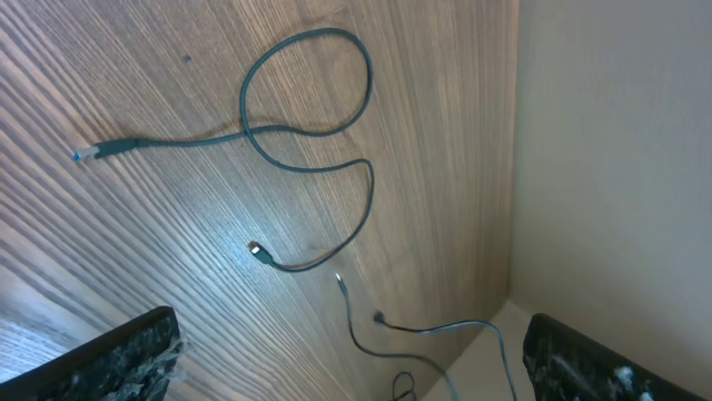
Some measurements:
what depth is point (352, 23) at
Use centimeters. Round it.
35
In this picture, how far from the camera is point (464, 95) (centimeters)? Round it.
51
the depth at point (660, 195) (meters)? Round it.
0.52
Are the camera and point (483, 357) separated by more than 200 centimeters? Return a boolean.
false
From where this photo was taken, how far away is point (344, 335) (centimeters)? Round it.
57
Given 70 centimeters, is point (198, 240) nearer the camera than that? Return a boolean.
true
